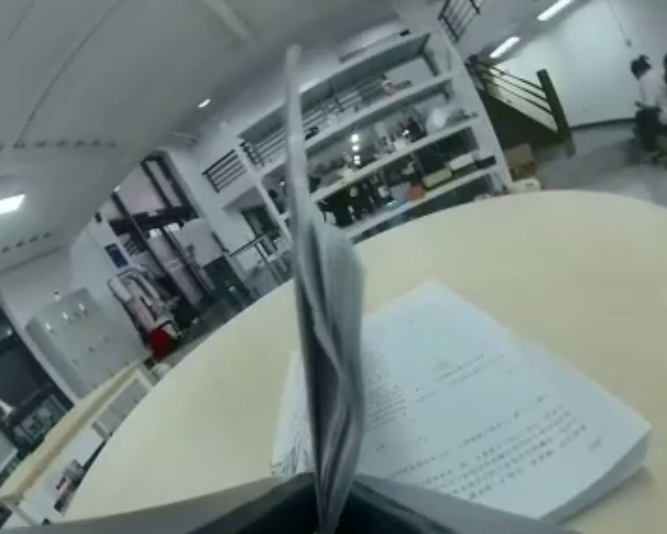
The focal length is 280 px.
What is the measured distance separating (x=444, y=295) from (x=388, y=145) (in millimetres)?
2401

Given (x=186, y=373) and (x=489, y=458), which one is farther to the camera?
(x=186, y=373)

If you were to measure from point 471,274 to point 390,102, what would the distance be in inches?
92.82

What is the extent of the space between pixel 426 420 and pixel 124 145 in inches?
161.37

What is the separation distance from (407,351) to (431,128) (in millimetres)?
2618

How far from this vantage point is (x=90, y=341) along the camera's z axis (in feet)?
9.44

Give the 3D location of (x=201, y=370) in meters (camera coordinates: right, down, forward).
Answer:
(-0.273, 0.202, 0.520)

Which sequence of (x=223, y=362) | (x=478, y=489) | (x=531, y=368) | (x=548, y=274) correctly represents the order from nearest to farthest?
(x=478, y=489) < (x=531, y=368) < (x=548, y=274) < (x=223, y=362)

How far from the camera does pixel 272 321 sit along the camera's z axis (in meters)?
0.56

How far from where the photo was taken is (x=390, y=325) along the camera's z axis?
291 mm

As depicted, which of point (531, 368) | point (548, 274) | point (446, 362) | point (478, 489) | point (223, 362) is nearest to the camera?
point (478, 489)

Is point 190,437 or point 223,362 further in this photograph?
point 223,362

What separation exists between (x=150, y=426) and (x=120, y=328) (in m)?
4.73

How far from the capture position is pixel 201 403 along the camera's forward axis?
365 millimetres

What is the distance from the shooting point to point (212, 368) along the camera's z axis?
1.621 ft

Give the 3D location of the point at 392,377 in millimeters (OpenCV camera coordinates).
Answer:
(46, 82, 201)

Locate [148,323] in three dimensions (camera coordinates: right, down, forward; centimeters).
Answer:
(-306.7, 80.9, 413.7)

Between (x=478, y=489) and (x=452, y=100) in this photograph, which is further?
(x=452, y=100)

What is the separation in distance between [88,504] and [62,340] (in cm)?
369.8

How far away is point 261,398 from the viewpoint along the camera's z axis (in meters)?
0.29

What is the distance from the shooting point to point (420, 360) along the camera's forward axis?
205mm

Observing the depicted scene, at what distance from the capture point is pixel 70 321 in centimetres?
273.9

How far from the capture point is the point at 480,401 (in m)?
0.14
